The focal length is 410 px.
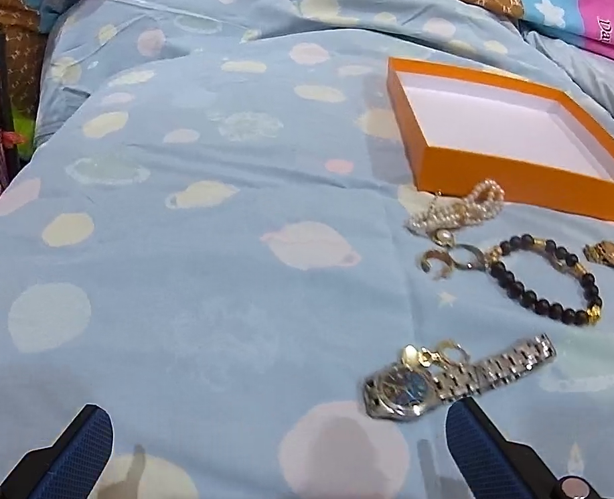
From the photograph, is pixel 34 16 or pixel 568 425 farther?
pixel 34 16

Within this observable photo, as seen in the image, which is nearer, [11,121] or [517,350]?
[517,350]

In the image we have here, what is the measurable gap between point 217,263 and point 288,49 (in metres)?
0.358

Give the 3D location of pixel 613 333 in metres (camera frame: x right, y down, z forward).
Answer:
(0.165, 0.040, 0.172)

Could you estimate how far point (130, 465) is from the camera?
125 mm

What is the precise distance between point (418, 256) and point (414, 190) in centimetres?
6.1

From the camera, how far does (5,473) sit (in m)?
0.113

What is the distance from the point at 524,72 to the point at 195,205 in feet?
1.502

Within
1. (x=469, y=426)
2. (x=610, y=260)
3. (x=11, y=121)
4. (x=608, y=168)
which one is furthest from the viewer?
(x=11, y=121)

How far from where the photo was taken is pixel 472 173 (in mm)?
237

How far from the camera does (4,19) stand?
423 millimetres

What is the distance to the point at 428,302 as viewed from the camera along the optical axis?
18.7cm

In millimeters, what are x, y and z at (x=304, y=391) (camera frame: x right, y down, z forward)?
(-1, 55, 153)

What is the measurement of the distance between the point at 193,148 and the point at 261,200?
8.8 centimetres

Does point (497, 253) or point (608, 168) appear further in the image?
point (608, 168)

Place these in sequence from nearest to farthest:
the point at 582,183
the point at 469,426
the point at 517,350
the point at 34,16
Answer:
the point at 469,426, the point at 517,350, the point at 582,183, the point at 34,16

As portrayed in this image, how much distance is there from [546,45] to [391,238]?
608mm

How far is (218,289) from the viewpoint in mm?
191

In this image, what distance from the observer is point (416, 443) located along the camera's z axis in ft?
0.448

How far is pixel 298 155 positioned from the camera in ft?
0.927

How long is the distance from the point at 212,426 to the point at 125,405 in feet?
0.123

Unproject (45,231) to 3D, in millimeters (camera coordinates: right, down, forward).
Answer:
(-163, -14, 222)

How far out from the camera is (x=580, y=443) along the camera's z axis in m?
0.130
